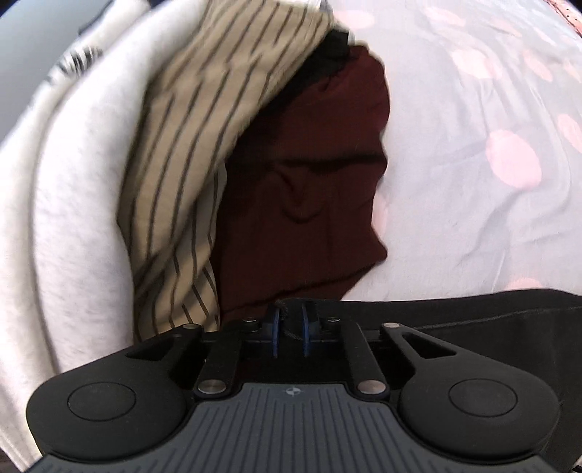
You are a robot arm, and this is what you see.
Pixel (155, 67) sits 108 mm from the camera.
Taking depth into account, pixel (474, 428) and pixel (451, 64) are 353 mm apart.
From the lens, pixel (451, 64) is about 232 mm away.
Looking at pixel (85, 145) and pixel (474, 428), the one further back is pixel (85, 145).
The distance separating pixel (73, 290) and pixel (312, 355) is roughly 105 mm.
